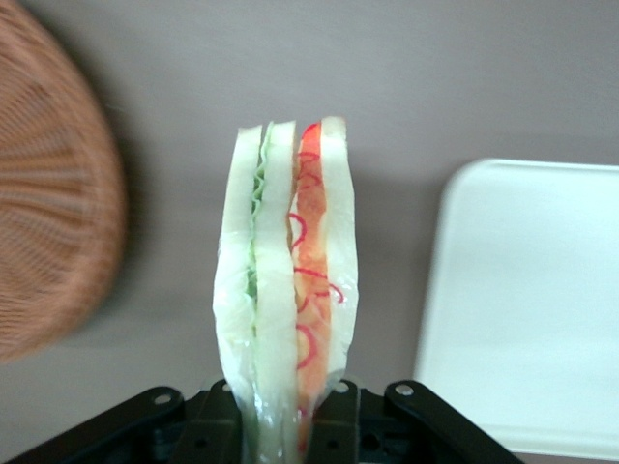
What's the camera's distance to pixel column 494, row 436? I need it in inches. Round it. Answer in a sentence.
Pixel column 494, row 436 has a depth from the camera of 14 in.
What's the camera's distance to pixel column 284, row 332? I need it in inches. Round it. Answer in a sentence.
Pixel column 284, row 332 has a depth from the camera of 4 in.
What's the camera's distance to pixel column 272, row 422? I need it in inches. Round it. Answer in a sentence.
Pixel column 272, row 422 has a depth from the camera of 4 in.
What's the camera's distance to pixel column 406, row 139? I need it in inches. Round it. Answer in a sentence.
Pixel column 406, row 139 has a depth from the camera of 11 in.
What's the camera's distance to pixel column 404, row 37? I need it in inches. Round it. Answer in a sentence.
Pixel column 404, row 37 has a depth from the camera of 10 in.
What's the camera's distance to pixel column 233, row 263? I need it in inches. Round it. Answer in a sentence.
Pixel column 233, row 263 has a depth from the camera of 4 in.
